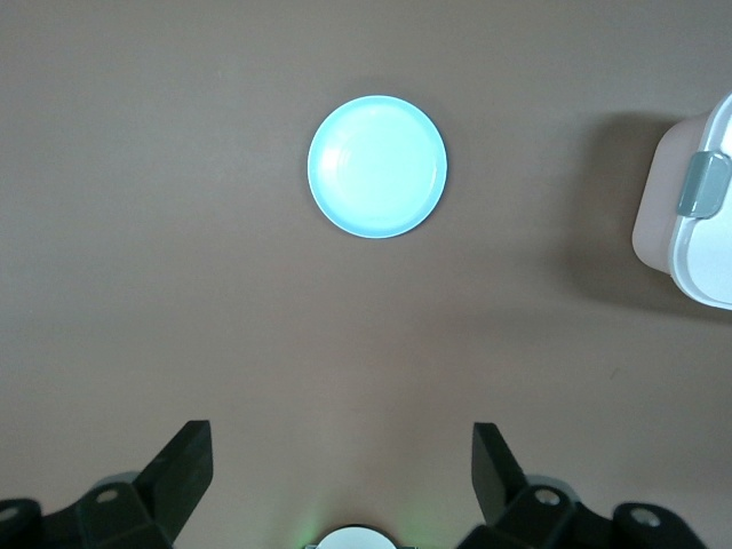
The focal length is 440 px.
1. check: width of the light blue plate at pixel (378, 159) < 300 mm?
Yes.
